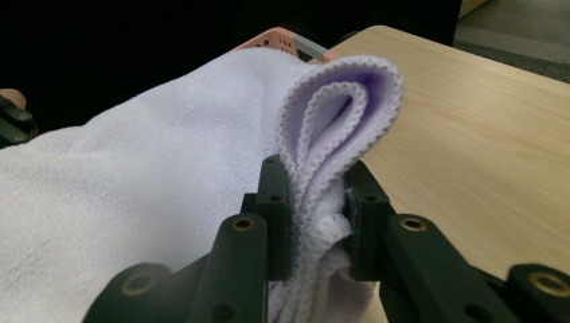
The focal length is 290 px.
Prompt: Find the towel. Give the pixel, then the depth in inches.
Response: (x=336, y=113), 4 inches

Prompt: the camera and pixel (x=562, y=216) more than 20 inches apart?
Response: no

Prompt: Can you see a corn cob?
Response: no

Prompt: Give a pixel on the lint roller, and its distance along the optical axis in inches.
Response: There isn't a lint roller in this view.

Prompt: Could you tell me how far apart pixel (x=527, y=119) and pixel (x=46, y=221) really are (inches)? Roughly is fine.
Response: Approximately 16 inches.

